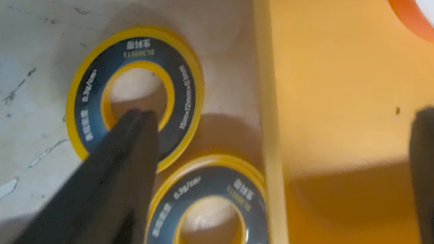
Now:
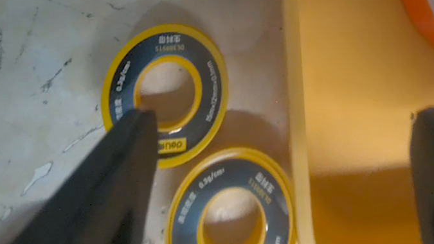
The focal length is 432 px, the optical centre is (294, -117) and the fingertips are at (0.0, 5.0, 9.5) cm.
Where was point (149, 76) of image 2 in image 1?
[119, 83]
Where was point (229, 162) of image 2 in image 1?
[206, 170]
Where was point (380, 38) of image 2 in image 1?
[362, 33]
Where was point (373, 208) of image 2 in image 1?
[355, 209]
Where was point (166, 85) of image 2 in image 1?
[138, 92]
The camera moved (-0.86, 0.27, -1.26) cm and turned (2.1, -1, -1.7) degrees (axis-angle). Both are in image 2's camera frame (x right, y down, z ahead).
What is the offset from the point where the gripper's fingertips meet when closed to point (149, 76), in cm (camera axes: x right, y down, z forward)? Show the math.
Match in image 1: (119, 83)
Lens distortion: small
With the camera's turn undone = (119, 83) rotated by (-2.1, 1, 1.7) degrees = (119, 96)
Parallax in x = 119 − 149 = -30 px
Pixels from centre = 119 − 294 = -175 px
Depth = (focal length × move right − pixels from centre × move ahead) ÷ parallax = (432 × (-0.86) − (-175) × (-1.26)) ÷ (-30) = (-371.52 − 220.5) ÷ (-30) = -592.02 ÷ (-30) = 19.7 cm
Right of the camera ≈ -6.6 cm
Down from the camera ≈ 8.2 cm
Offset = (right, down, depth) − fingertips = (-6.6, 8.2, 19.7) − (0.0, 5.0, 9.5) = (-6.6, 3.2, 10.2) cm
Would the fingertips close on that exact spot? no
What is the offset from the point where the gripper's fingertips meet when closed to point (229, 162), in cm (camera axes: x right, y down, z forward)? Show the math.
Match in image 1: (206, 170)
Lens distortion: small
With the camera's turn undone = (206, 170) rotated by (-2.1, 1, 1.7) degrees = (203, 190)
Parallax in y = 190 − 162 = 28 px
Pixels from centre = 190 − (-117) = 307 px
Depth = (focal length × move down − pixels from centre × move ahead) ÷ parallax = (432 × 0.27 − 307 × (-1.26)) ÷ 28 = (116.64 − (-386.82)) ÷ 28 = 503.46 ÷ 28 = 18.0 cm
Right of the camera ≈ -2.7 cm
Down from the camera ≈ 10.9 cm
Offset = (right, down, depth) − fingertips = (-2.7, 10.9, 18.0) − (0.0, 5.0, 9.5) = (-2.7, 5.9, 8.5) cm
Would the fingertips close on that exact spot? no
